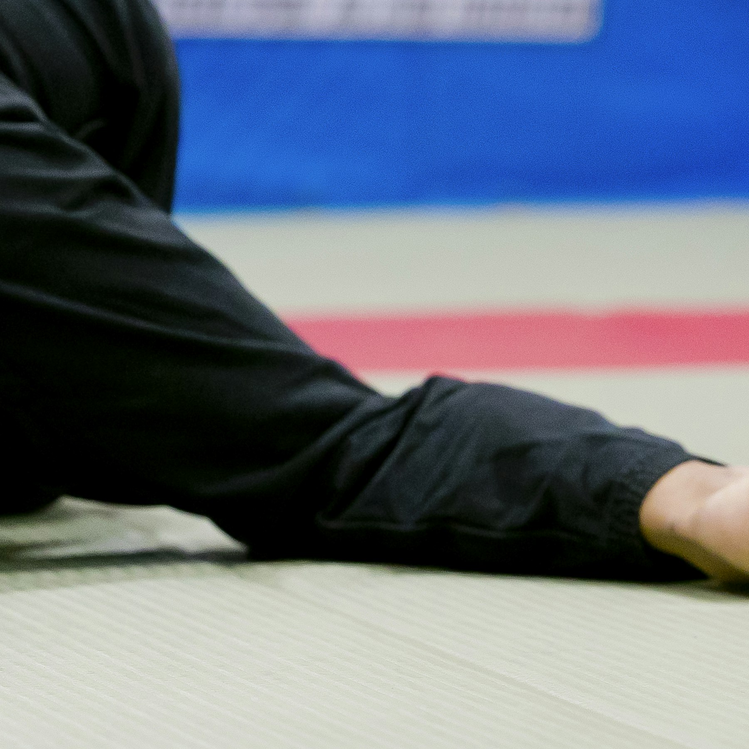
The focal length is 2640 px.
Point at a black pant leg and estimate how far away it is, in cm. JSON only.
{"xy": [172, 344], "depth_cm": 183.3}
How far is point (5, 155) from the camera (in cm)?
180.8
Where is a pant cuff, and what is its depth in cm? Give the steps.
Pixel: (632, 515)
Edges: (651, 580), (659, 440)
Span in pixels = √((659 - 651)² + (580 - 440)²) = 140 px
Physical span ≈ 9.7 cm
Distance = focal length × physical span / span in pixels = 2640 × 9.7 / 140 = 182.9 cm
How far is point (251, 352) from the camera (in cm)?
185.1
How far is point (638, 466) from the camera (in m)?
1.805
